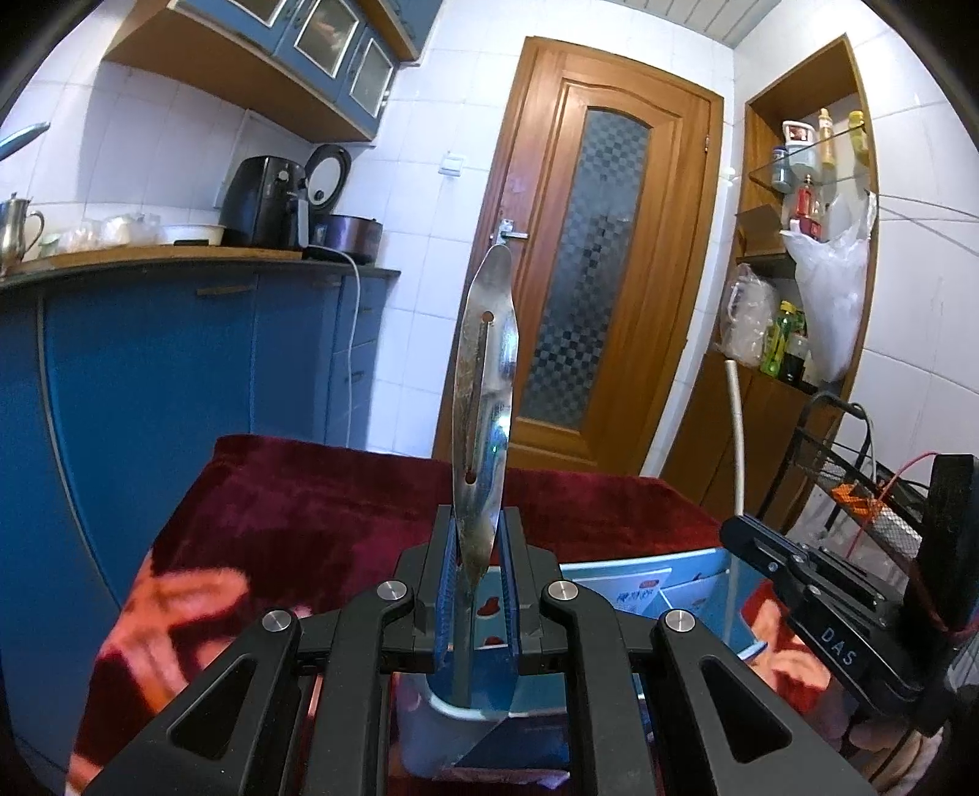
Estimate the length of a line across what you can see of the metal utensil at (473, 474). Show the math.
Real size ~ 1.6 cm
Opposite edges: (453, 473), (503, 477)
Size in pixels = sqrt((503 - 453)**2 + (477 - 473)**2) = 50 px
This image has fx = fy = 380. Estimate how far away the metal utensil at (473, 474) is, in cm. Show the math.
Distance from the camera = focal length * real size / size in pixels = 380 * 1.6 / 50 = 12.2 cm
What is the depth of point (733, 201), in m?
1.040
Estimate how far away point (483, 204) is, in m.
1.219
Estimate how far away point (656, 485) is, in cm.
48.6
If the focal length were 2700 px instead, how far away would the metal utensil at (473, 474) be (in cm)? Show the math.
Distance from the camera = focal length * real size / size in pixels = 2700 * 1.6 / 50 = 86.4 cm
